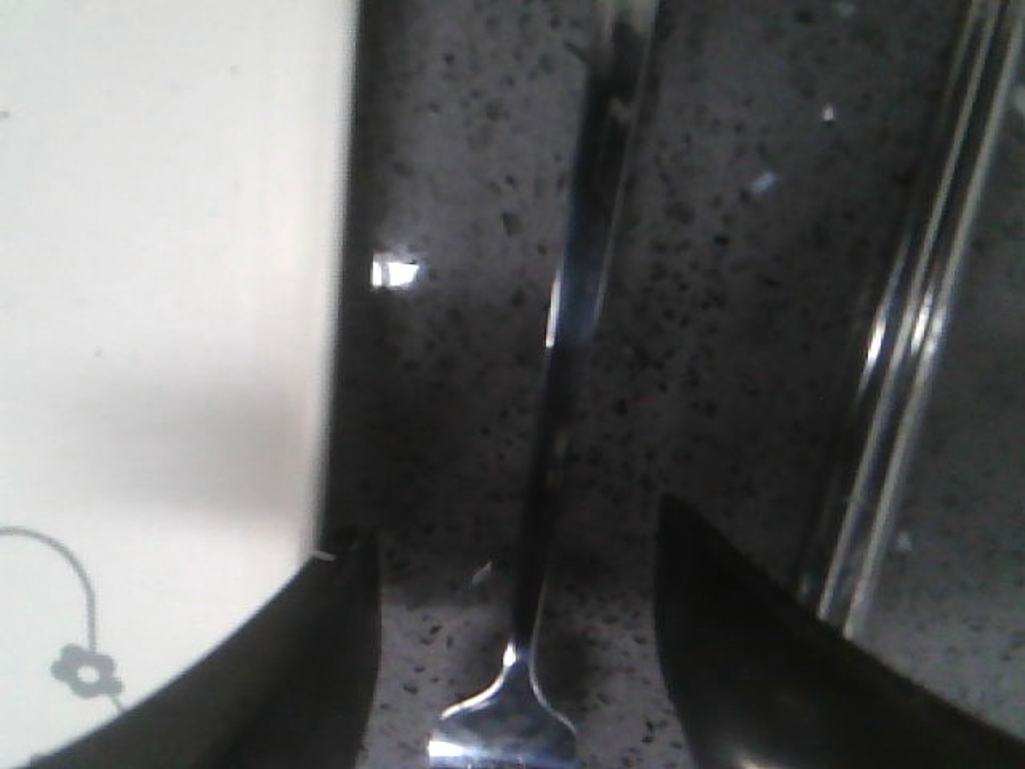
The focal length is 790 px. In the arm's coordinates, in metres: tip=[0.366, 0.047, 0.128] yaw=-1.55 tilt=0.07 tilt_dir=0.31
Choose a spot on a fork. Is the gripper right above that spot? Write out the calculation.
Fork: pixel (561, 402)
Going straight down, the gripper lands at: (528, 532)
Error right in the image ≈ 0.005 m
Error up in the image ≈ 0.022 m
Image right, in the arm's axes = (cos(yaw), sin(yaw)) = (cos(-1.55), sin(-1.55)) = (0.021, -1.000)
Image up, in the arm's axes = (-sin(yaw), cos(yaw)) = (1.000, 0.021)
Move = error right × image right + error up × image up = 0.005 × (0.021, -1.000) + 0.022 × (1.000, 0.021) = (0.022, -0.005) m
Goal = tip + move = (0.366, 0.047) + (0.022, -0.005) = (0.388, 0.042) m
Distance to move = √(0.022² + (-0.005)²) = 0.023 m
Lined up (within 0.02 m)? 0.023 ≥ 0.02, so no
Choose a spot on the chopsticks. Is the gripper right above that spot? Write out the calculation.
Chopsticks: pixel (905, 354)
Going straight down, the gripper lands at: (528, 532)
Error right in the image ≈ 0.058 m
Error up in the image ≈ 0.029 m
Image right, in the arm's axes = (cos(yaw), sin(yaw)) = (cos(-1.55), sin(-1.55)) = (0.021, -1.000)
Image up, in the arm's axes = (-sin(yaw), cos(yaw)) = (1.000, 0.021)
Move = error right × image right + error up × image up = 0.058 × (0.021, -1.000) + 0.029 × (1.000, 0.021) = (0.030, -0.057) m
Goal = tip + move = (0.366, 0.047) + (0.030, -0.057) = (0.396, -0.010) m
Distance to move = √(0.030² + (-0.057)²) = 0.064 m
Lined up (within 0.02 m)? 0.064 ≥ 0.02, so no
